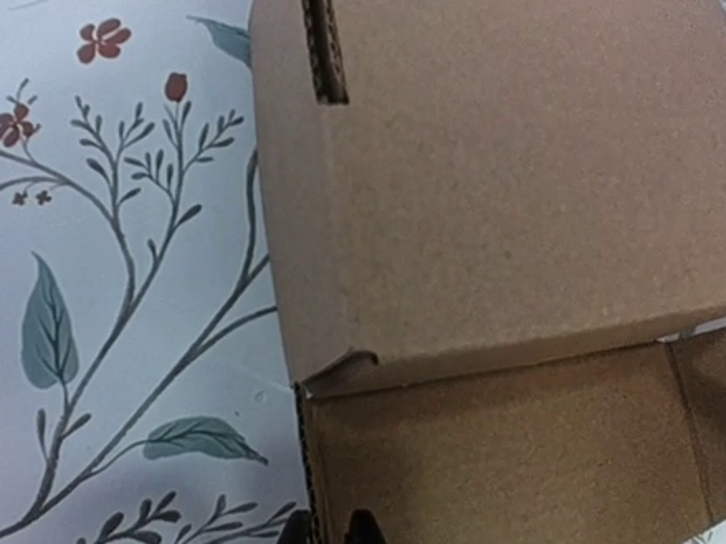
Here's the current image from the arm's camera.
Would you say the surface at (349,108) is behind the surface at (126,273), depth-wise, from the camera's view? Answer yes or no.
no
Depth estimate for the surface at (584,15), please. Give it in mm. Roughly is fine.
95 millimetres
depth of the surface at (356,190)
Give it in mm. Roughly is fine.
74 millimetres
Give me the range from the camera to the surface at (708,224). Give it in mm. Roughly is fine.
89 millimetres
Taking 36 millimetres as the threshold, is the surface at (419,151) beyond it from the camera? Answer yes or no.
yes
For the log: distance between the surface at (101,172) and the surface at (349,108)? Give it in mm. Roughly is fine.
83 millimetres
